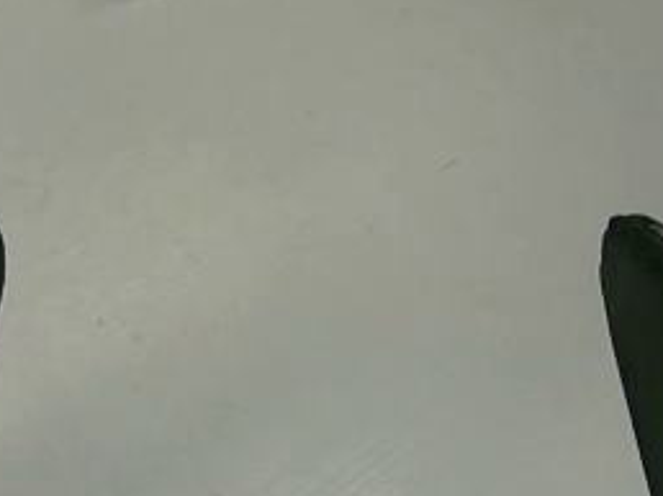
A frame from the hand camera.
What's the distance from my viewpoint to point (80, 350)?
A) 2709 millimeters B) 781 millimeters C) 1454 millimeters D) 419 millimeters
D)
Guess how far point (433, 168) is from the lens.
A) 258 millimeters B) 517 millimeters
B)
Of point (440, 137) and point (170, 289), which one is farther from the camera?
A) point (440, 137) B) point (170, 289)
A)
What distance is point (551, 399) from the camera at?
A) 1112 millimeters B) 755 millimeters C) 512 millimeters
C)
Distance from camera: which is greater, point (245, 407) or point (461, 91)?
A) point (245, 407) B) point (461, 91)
B)
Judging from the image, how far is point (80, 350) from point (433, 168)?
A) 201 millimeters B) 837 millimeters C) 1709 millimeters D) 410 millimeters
A)
